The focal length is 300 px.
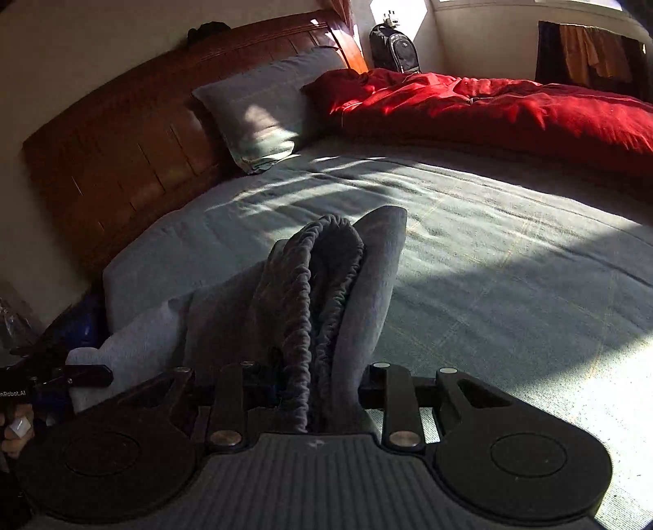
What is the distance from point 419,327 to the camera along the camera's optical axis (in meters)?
0.31

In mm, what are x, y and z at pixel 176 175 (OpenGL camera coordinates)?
(-463, 354, -899)

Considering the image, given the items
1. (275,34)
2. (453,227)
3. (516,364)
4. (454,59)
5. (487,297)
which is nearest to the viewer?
(516,364)

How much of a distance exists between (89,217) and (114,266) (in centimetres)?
21.3

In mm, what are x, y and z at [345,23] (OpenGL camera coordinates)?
(140, 1243, -1071)

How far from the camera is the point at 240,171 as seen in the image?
1006 mm

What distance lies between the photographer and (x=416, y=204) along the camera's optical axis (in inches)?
19.36

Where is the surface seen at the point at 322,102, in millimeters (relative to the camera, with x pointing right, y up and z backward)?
(22, 618, -919)

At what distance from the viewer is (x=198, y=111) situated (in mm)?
868

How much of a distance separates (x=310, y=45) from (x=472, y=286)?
1.24 meters

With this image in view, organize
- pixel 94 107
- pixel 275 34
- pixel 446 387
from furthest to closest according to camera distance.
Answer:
1. pixel 275 34
2. pixel 94 107
3. pixel 446 387

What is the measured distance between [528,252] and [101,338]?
0.90 meters

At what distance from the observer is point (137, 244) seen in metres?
0.79

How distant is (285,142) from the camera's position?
945 millimetres

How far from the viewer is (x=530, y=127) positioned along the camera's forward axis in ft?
1.45

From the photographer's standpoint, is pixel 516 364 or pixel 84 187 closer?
pixel 516 364

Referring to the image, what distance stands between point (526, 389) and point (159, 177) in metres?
1.05

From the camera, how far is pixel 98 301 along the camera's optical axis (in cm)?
70.4

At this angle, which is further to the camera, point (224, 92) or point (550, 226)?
point (224, 92)

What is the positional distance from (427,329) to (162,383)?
276mm

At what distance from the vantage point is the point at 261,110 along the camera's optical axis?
2.876 feet

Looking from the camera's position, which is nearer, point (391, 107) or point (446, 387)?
point (446, 387)

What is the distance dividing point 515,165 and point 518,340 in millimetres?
435
